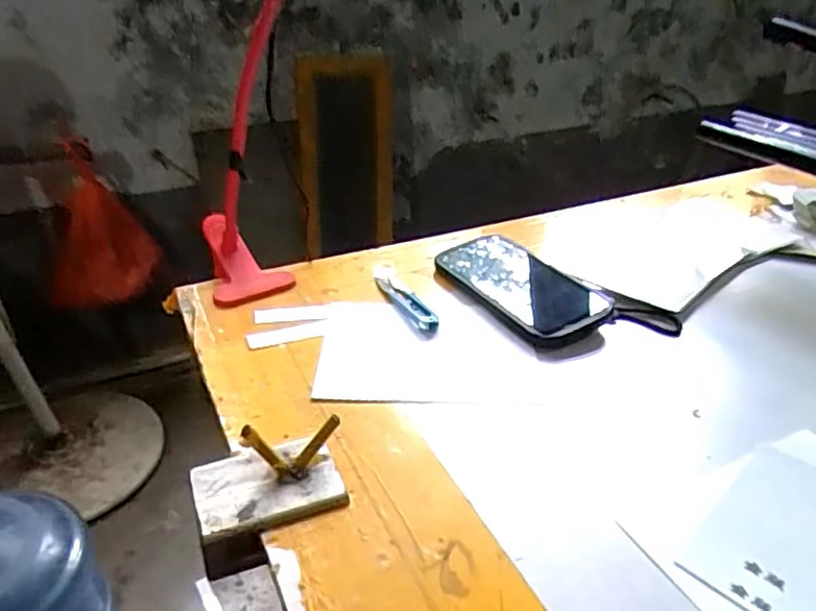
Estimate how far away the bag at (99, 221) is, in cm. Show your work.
Edge pixels: (82, 137), (71, 306)
Actual size ≈ 38.7 cm
Size in the image = √((82 − 71)² + (306 − 137)²) = 169 px
Focal length ≈ 620 px
Distance from the camera = focal length × actual size / size in the image = 620 × 38.7 / 169 = 142.0 cm
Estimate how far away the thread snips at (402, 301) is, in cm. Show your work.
Edge pixels: (377, 277), (435, 332)
Actual size ≈ 6.8 cm
Size in the image = √((435 − 377)² + (332 − 277)²) = 80 px
Distance from the camera = focal length × actual size / size in the image = 620 × 6.8 / 80 = 52.7 cm
